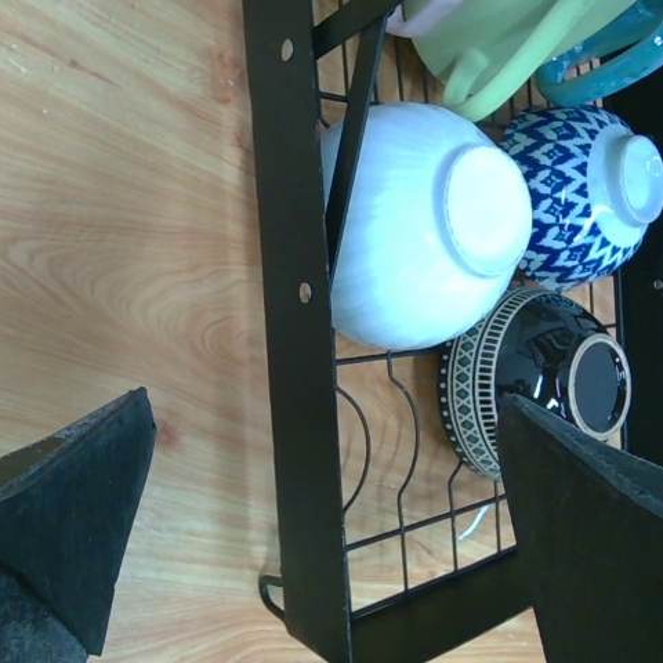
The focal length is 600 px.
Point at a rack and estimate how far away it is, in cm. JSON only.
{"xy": [377, 491], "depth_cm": 32.7}
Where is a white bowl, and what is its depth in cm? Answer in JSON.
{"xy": [438, 210], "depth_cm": 23.4}
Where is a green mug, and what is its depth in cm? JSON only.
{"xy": [496, 37], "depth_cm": 27.7}
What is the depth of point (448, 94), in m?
0.30
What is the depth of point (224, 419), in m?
0.28
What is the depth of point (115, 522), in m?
0.12
